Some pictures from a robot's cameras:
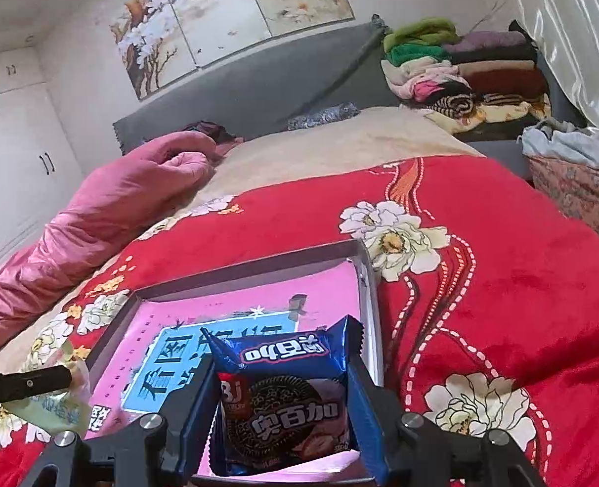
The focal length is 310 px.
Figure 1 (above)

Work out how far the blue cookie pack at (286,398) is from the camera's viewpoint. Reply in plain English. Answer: The depth is 9.6 cm.
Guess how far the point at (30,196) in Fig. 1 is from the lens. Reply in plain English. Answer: Around 180.4 cm.
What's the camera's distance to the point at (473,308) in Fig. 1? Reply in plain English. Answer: Somewhere near 19.2 cm.
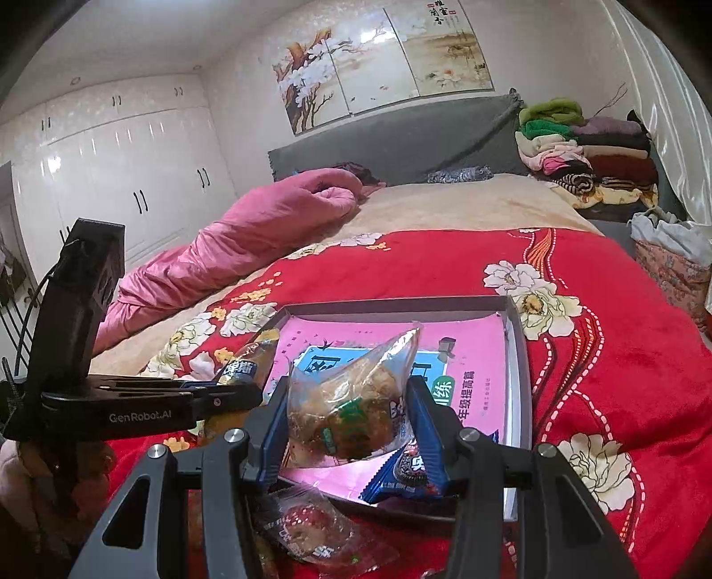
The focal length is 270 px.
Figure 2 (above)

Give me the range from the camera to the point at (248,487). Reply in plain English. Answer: Close to 5.9 cm.
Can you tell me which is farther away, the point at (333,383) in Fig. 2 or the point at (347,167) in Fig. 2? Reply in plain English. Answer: The point at (347,167) in Fig. 2 is more distant.
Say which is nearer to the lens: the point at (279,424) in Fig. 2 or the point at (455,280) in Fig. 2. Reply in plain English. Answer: Looks like the point at (279,424) in Fig. 2.
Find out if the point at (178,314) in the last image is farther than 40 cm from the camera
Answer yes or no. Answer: Yes
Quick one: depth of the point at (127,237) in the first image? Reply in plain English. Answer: 77.7 cm.
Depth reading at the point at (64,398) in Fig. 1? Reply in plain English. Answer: I'd estimate 15.6 cm.
